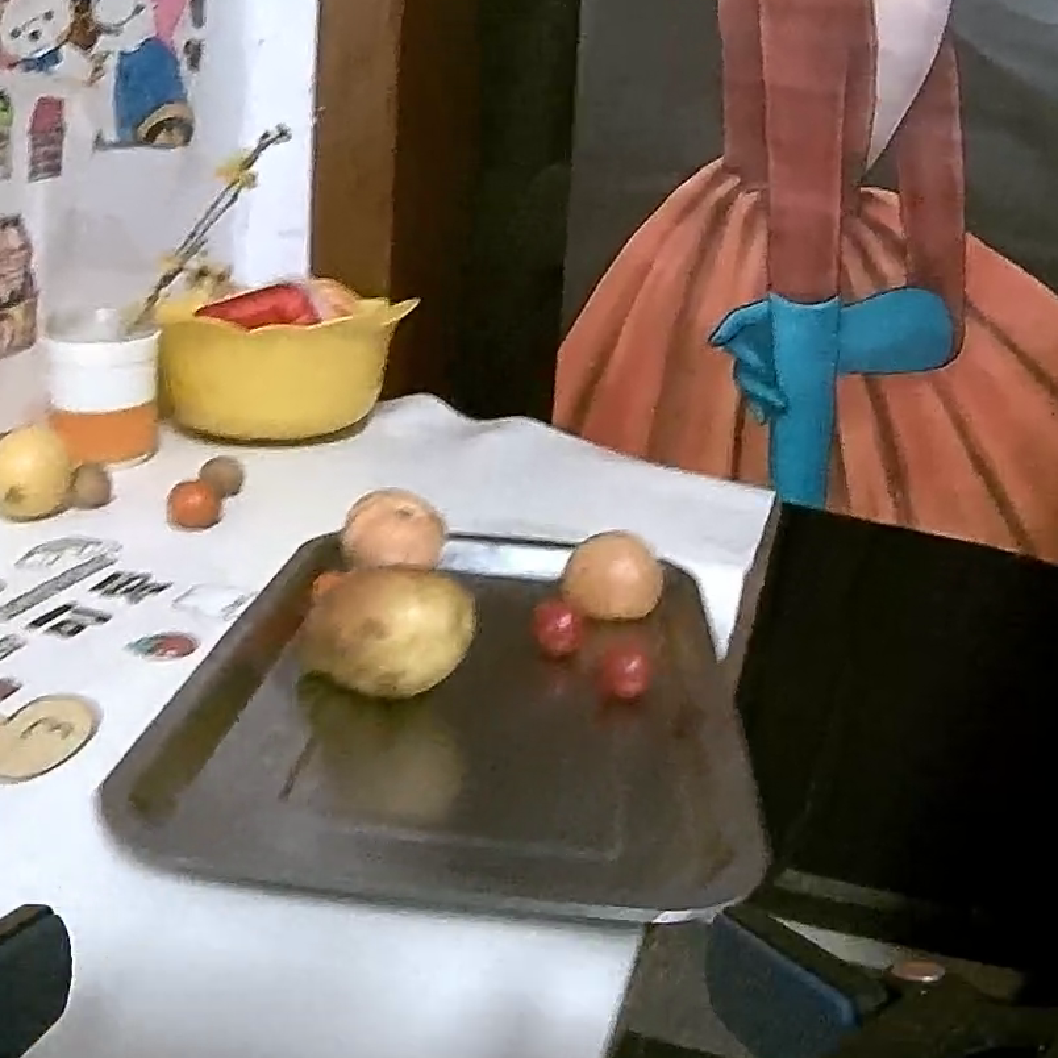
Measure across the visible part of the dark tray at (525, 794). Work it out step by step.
Physical size ≈ 21.2 cm
Opposite edges: (175, 698), (744, 746)
Size in the image = √((744 − 175)² + (746 − 698)²) = 571 px
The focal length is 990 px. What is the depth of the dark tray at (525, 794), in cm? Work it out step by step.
Distance from the camera = focal length × physical size / size in the image = 990 × 21.2 / 571 = 36.8 cm
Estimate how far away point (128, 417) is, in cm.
65.5
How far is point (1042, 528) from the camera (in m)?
0.868
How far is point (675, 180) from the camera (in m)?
0.872
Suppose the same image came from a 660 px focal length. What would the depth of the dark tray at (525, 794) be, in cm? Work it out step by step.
Distance from the camera = focal length × physical size / size in the image = 660 × 21.2 / 571 = 24.5 cm
